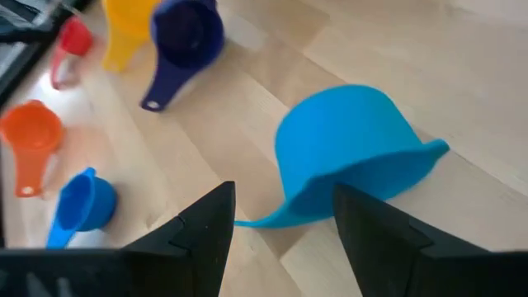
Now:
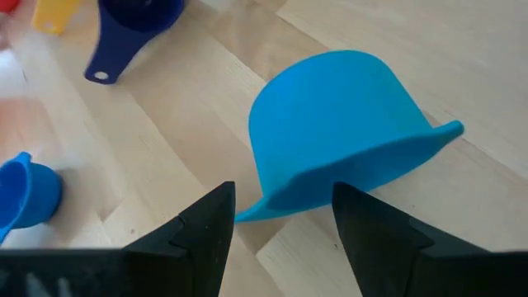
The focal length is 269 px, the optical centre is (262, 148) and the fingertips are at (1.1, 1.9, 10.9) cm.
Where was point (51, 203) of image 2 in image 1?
[107, 211]
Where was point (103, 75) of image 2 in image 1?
[154, 104]
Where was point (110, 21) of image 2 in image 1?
[164, 59]
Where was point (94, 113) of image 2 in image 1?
[145, 136]
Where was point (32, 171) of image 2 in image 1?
[95, 183]
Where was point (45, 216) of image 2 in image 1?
[102, 222]
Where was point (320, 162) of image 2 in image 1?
[328, 170]
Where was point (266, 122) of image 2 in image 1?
[287, 140]
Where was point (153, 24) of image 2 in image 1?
[197, 61]
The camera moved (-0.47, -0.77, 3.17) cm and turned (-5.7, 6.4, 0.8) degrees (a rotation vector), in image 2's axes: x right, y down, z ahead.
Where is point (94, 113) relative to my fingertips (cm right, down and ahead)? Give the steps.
Match in image 1: (145, 136)
Lens distortion: small, but the shift is too small to rely on once the turn is undone
Estimated depth ≈ 27.8 cm
Right of the camera = (x − centre x) × depth ÷ focal length = (94 − 262) × 27.8 ÷ 269 = -17.4 cm
Down from the camera = (y − centre y) × depth ÷ focal length = (113 − 148) × 27.8 ÷ 269 = -3.6 cm
From the fingertips = (right, down, depth) − fingertips = (-17.4, -3.6, 27.8) − (1.1, 1.9, 10.9) = (-18.5, -5.5, 16.9) cm
Is that point where the fingertips would close? no
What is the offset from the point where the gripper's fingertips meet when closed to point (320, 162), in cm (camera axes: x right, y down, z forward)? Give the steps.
Match in image 1: (328, 170)
Lens distortion: small
Corrected for the turn = (328, 170) rotated by (5.7, -6.4, -0.8) degrees = (297, 142)
Shift in x = 297 − 320 = -23 px
Pixels from centre = 297 − 262 = 35 px
Depth = (focal length × move right − pixels from centre × move ahead) ÷ shift = (269 × (-0.47) − 35 × 3.17) ÷ (-23) = (-126.43 − 110.95) ÷ (-23) = -237.38 ÷ (-23) = 10.3 cm
Right of the camera = (x − centre x) × depth ÷ focal length = (320 − 262) × 10.3 ÷ 269 = 2.2 cm
Down from the camera = (y − centre y) × depth ÷ focal length = (162 − 148) × 10.3 ÷ 269 = 0.5 cm
From the fingertips = (right, down, depth) − fingertips = (2.2, 0.5, 10.3) − (1.1, 1.9, 10.9) = (1.1, -1.4, -0.6) cm
Is that point where the fingertips would close? maybe
